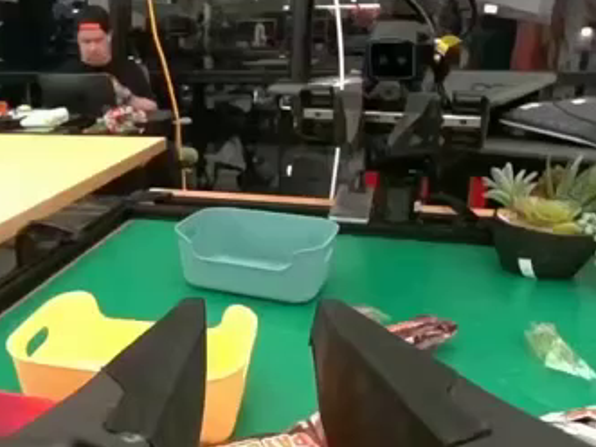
What's the distance to the point at (485,238) from the camera position? Reply in plain English.
The distance from the camera to the point at (485,238) comes out to 75.2 centimeters.

how far away is the point at (101,437) from the point at (485,238)
Reply in plain English.
The distance separating the point at (485,238) and the point at (101,437) is roughly 73.6 centimeters.

quick check: the point at (352,420) or the point at (72,109) closer to cam? Reply in plain English.
Measured from the camera, the closer of the point at (352,420) and the point at (72,109) is the point at (352,420).

Looking at this photo, what's the depth of the point at (101,437)? Reply in plain English.
The picture puts the point at (101,437) at a depth of 5.7 centimeters.

